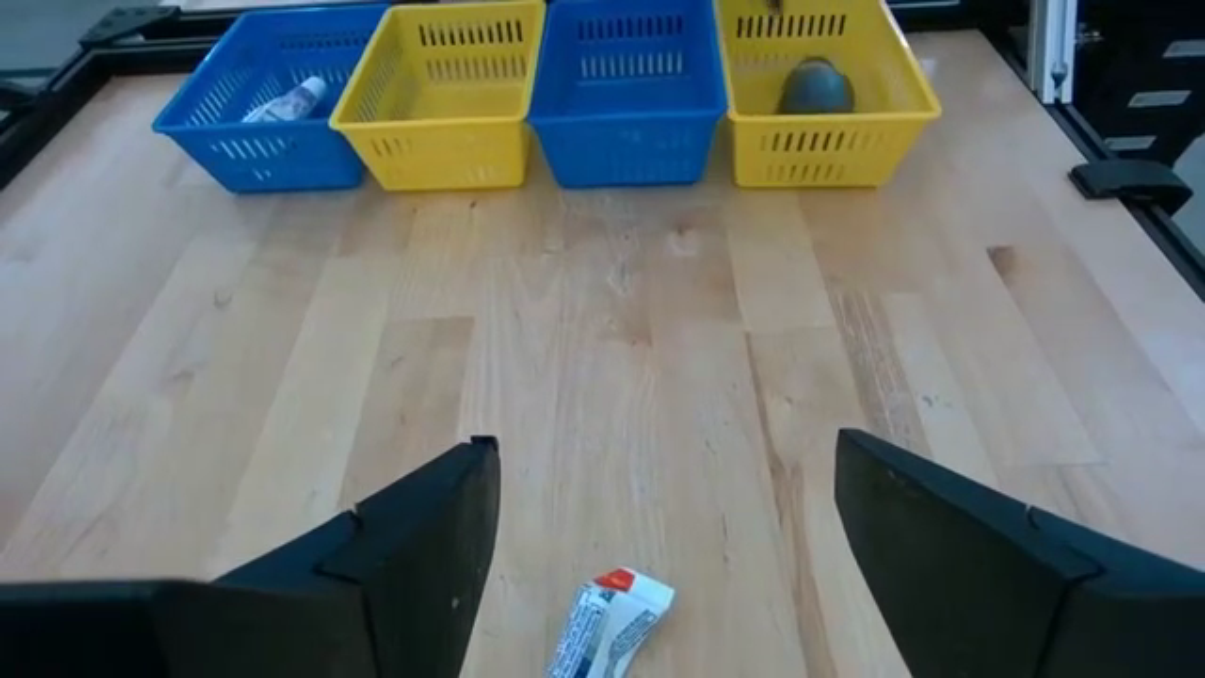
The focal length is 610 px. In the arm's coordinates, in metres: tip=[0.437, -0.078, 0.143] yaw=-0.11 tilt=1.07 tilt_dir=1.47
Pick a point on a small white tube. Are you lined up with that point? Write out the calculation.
Small white tube: pixel (622, 605)
Where the gripper would land if lowered vertically: (648, 661)
Error right in the picture ≈ -0.010 m
Error up in the picture ≈ 0.015 m
Picture right, in the arm's axes = (cos(yaw), sin(yaw)) = (cos(-0.11), sin(-0.11)) = (0.994, -0.110)
Picture up, in the arm's axes = (-sin(yaw), cos(yaw)) = (0.110, 0.994)
Move = error right · picture right + error up · picture up = -0.010 · (0.994, -0.110) + 0.015 · (0.110, 0.994) = (-0.008, 0.016) m
New position = tip + move = (0.437, -0.078) + (-0.008, 0.016) = (0.429, -0.062) m
Length of the move = √((-0.008)² + 0.016²) = 0.018 m
Lined up (within 0.02 m)? 0.018 < 0.02, so yes
